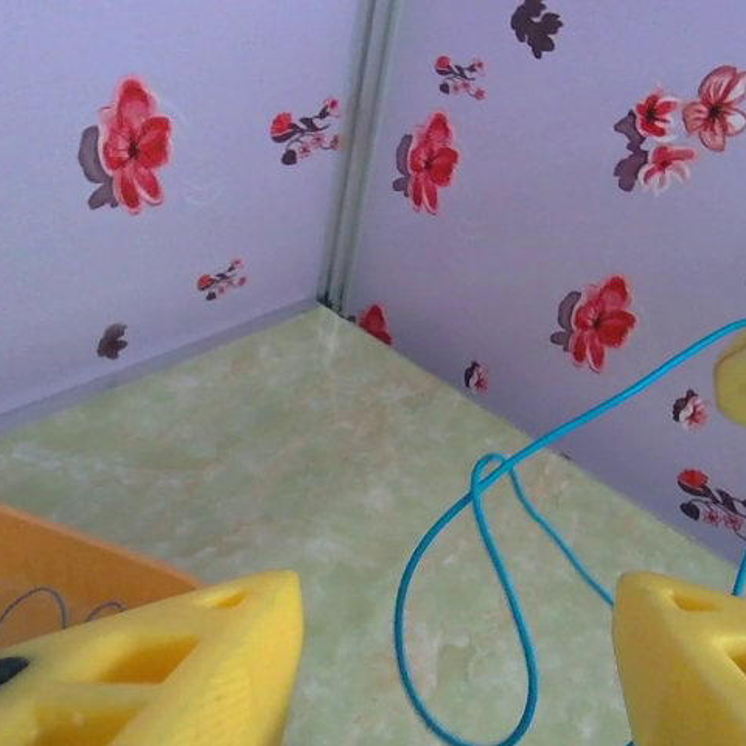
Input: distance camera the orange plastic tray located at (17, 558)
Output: It's roughly 16.4 inches from the lens.
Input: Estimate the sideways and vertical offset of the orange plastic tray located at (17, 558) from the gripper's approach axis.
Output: Move the gripper 12.0 inches left and 9.5 inches down.
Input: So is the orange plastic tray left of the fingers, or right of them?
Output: Left, judging by the image.
